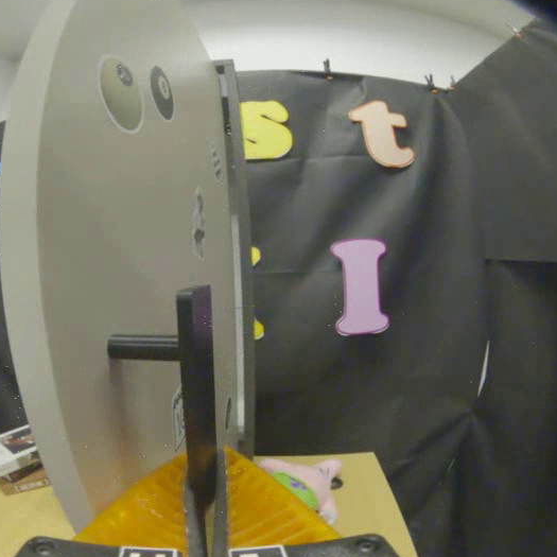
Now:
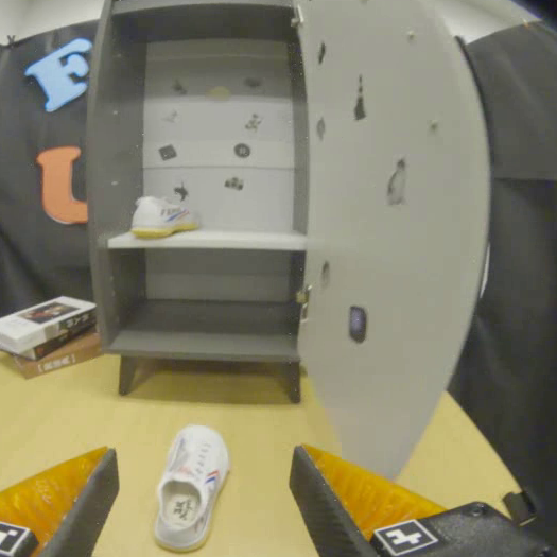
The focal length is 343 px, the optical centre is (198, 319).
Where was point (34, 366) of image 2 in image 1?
[11, 486]
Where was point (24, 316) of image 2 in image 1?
[3, 442]
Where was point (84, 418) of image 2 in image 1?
hidden
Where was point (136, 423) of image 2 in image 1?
hidden
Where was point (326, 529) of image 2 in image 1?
on the gripper
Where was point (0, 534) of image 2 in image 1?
on the gripper
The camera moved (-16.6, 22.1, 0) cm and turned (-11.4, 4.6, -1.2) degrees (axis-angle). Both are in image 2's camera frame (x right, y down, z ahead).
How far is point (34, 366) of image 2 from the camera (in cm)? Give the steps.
In image 1: (11, 486)
Lens distortion: too large to triangulate
Depth: about 72.3 cm
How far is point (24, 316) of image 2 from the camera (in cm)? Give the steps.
In image 1: (3, 442)
Lens distortion: too large to triangulate
Depth: about 79.1 cm
